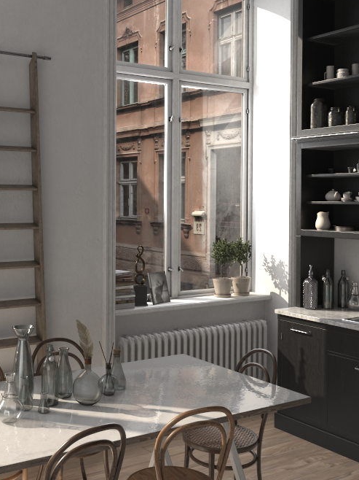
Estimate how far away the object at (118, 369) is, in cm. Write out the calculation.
Edges: (114, 348), (121, 389)
True size ≈ 22.9 cm
Size in pixels = sqrt((121 - 114)^2 + (389 - 348)^2) = 42 px
Focal length ≈ 650 px
Depth = focal length * true size / size in pixels = 650 * 22.9 / 42 = 354.4 cm
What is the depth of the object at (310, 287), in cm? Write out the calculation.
Edges: (310, 264), (310, 309)
True size ≈ 35.7 cm
Size in pixels = 309 - 264 = 45 px
Depth = focal length * true size / size in pixels = 650 * 35.7 / 45 = 515.7 cm
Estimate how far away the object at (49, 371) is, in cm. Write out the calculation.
Edges: (48, 344), (50, 406)
True size ≈ 31.6 cm
Size in pixels = sqrt((50 - 48)^2 + (406 - 344)^2) = 62 px
Depth = focal length * true size / size in pixels = 650 * 31.6 / 62 = 331.3 cm
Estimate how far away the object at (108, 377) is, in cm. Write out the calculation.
Edges: (103, 349), (109, 395)
True size ≈ 24.8 cm
Size in pixels = sqrt((109 - 103)^2 + (395 - 349)^2) = 46 px
Depth = focal length * true size / size in pixels = 650 * 24.8 / 46 = 350.4 cm
